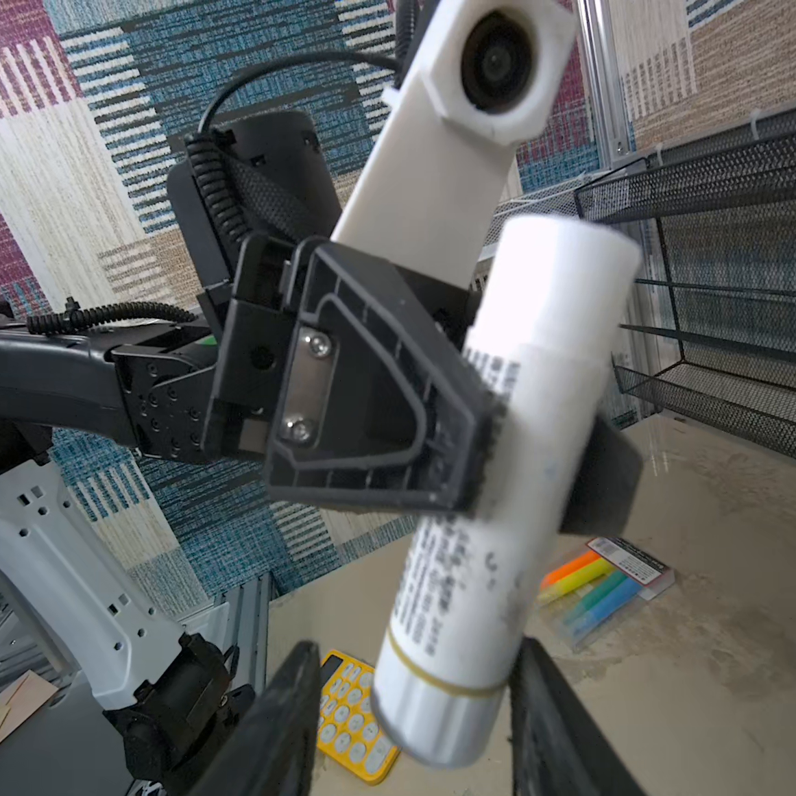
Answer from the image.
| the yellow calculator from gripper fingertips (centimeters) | 42.1 |
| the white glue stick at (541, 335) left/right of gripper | right |
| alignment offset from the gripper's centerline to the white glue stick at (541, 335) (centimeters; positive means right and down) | [2.0, -6.4] |
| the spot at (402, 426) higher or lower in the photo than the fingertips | higher |
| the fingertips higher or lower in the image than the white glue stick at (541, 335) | lower |
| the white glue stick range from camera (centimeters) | 7.2 |
